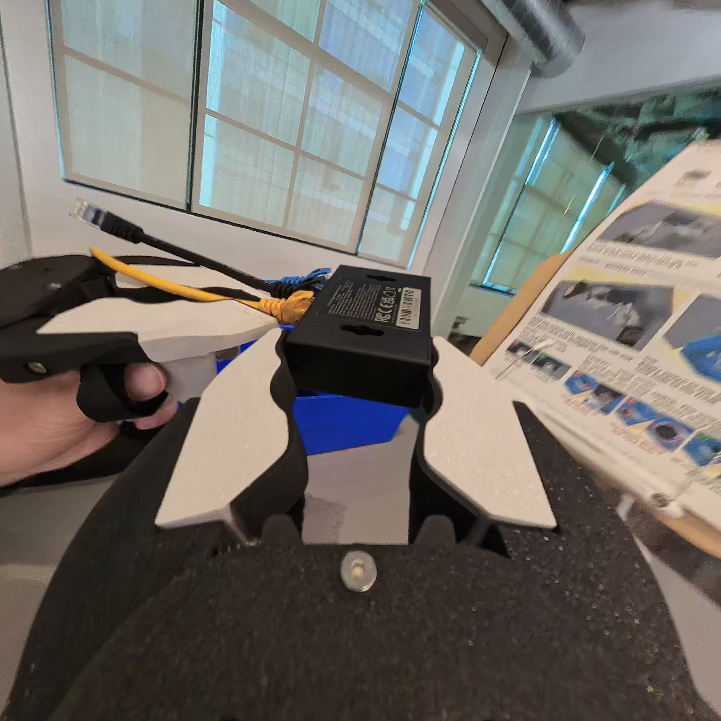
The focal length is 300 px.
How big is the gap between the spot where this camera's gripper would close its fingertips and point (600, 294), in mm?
388

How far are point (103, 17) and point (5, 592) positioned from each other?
9.660 ft

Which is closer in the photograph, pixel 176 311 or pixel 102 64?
pixel 176 311

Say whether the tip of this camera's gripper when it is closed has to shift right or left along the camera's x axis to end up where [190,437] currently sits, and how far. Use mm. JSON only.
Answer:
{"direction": "left", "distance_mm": 42}

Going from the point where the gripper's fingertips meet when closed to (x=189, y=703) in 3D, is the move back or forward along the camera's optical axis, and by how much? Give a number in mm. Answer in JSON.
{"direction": "back", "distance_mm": 106}

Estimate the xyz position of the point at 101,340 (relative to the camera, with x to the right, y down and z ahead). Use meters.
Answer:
(-0.101, -0.008, 0.118)

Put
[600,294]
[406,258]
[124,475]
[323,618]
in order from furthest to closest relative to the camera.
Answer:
[406,258], [600,294], [124,475], [323,618]

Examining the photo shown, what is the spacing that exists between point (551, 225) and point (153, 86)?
4.87 m

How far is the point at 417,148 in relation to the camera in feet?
9.88

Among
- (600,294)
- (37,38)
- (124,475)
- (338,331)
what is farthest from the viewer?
(37,38)

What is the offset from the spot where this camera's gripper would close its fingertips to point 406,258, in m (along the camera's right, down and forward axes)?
(0.533, -1.180, 3.390)

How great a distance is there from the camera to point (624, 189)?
4885 millimetres

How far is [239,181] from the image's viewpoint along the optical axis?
7.997 feet

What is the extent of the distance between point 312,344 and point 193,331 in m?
0.06

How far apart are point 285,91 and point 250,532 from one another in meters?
3.13

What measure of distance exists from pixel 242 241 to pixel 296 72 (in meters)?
1.31

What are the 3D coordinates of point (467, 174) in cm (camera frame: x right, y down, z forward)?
(111.5, -193.8, 315.7)

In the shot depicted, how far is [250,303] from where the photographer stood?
15.4 cm

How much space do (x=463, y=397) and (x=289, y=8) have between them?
127.32 inches

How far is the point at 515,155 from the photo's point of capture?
3077 millimetres

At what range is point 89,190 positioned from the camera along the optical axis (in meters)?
2.02

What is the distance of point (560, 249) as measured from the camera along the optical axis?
4.85 meters

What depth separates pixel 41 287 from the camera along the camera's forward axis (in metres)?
0.14

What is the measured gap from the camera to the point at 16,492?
263 millimetres

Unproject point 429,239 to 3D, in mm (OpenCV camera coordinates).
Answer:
(793, -1399, 3483)

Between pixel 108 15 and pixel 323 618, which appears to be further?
pixel 108 15
